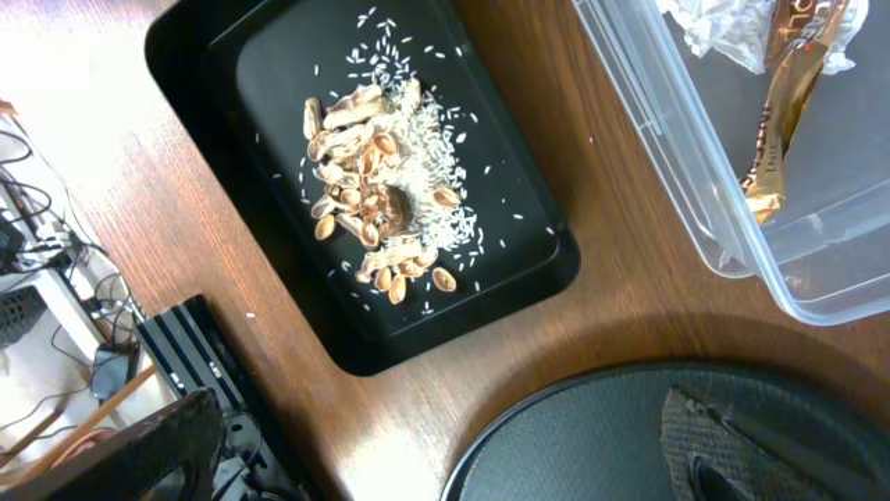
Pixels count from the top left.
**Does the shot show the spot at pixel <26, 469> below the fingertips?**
yes

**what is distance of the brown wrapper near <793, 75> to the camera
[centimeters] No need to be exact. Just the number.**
24

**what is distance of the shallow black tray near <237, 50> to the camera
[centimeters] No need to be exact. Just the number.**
31

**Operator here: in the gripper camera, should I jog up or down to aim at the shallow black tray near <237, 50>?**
up

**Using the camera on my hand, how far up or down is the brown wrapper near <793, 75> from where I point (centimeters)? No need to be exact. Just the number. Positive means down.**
-5

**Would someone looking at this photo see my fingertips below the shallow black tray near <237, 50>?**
yes

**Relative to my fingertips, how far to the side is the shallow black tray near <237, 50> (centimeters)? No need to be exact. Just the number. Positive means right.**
-15

